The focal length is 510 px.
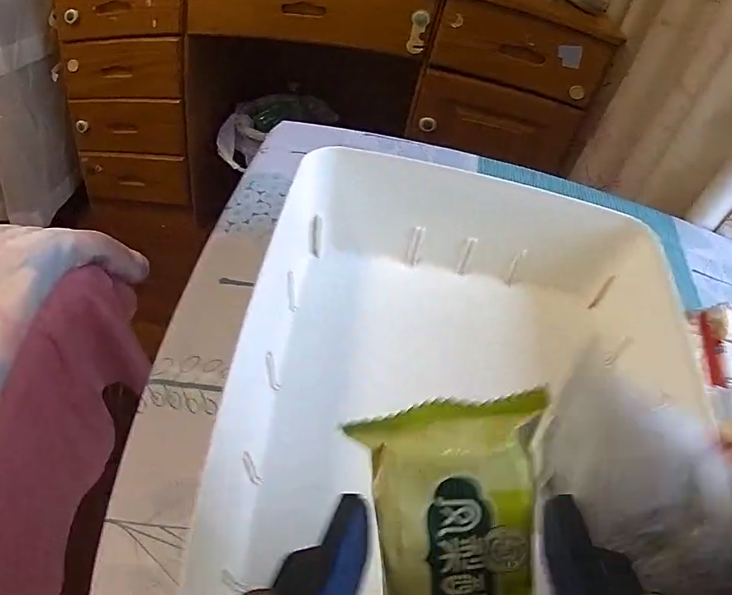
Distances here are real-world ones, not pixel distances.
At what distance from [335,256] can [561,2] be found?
0.874m

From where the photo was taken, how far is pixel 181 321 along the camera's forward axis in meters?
0.333

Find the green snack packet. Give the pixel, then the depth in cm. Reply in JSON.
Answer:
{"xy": [458, 524], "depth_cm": 10.2}

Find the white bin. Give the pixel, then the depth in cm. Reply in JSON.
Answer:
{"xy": [288, 334], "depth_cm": 32.8}

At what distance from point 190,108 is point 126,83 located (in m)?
0.171

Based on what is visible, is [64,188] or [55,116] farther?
[64,188]

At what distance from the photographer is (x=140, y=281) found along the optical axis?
64.8cm

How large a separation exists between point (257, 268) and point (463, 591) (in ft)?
0.989

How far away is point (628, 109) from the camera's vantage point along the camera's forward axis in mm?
750

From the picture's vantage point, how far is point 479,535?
10.0 cm

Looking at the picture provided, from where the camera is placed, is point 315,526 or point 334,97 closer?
point 315,526

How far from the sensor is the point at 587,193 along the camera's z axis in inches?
19.60

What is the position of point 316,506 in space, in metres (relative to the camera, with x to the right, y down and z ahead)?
(-0.030, 0.111, 0.258)

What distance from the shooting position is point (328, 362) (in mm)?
321

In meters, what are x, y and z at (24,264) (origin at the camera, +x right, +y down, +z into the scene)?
(-0.378, -0.052, 0.470)

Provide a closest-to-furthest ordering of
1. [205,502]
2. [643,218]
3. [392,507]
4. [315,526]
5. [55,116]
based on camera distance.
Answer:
1. [392,507]
2. [205,502]
3. [315,526]
4. [643,218]
5. [55,116]

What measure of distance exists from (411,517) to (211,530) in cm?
11.4

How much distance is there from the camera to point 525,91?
0.917 m

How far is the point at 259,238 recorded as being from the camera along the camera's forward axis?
15.35 inches
